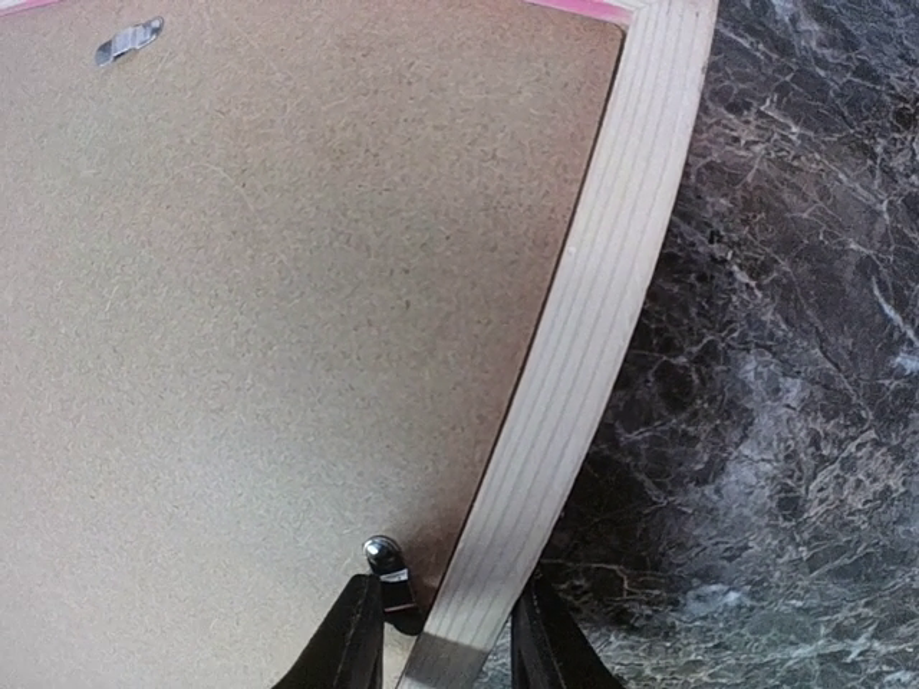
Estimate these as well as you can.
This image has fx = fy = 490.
Input: What's the lateral misalignment of the small metal clip seen at (x=135, y=36) relative to the jaws, in m?
Output: Taken left-right from the claw, the small metal clip seen at (x=135, y=36) is located 0.087 m to the left.
Input: I'd like the distance from the camera to the small metal clip seen at (x=135, y=36). Report lengths in m.
Output: The photo places the small metal clip seen at (x=135, y=36) at a depth of 0.099 m.
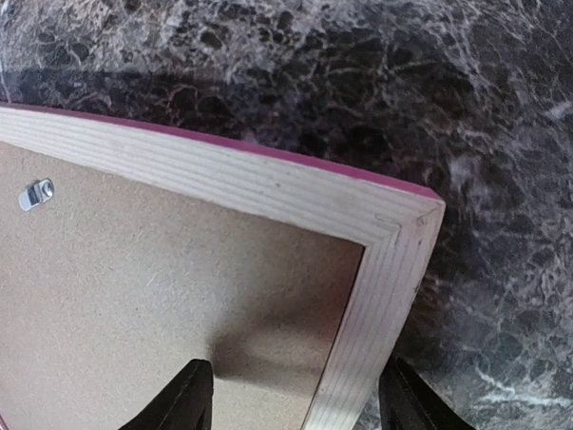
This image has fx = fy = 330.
Input: What's the lateral misalignment of the small metal clip relative to the jaws, in m?
Output: Taken left-right from the claw, the small metal clip is located 0.105 m to the left.
Input: I'd like the distance from the camera to the small metal clip. Report lengths in m.
Output: The photo places the small metal clip at a depth of 0.105 m.
